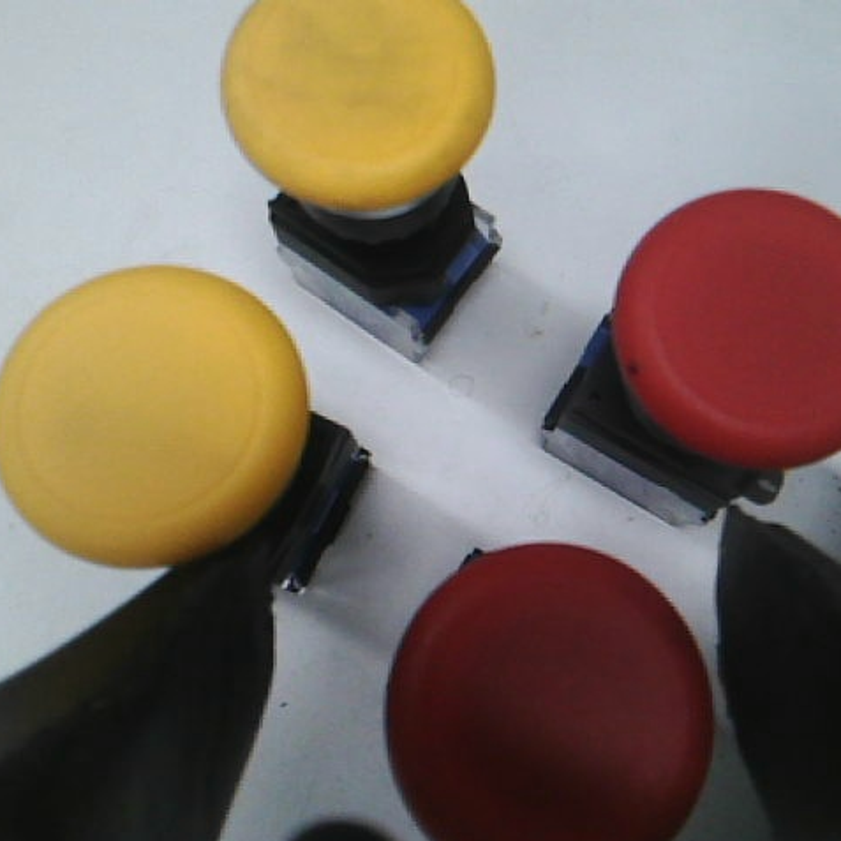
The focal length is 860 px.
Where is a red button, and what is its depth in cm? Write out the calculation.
Position in the image: (549, 695)
Endpoints: (388, 695), (709, 695)
Apparent size = 709 - 388 = 321 px
True size ≈ 3.7 cm
Distance = focal length × true size / apparent size = 860 × 3.7 / 321 = 9.9 cm
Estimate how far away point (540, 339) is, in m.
0.190
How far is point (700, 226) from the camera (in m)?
0.116
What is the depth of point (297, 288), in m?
0.191
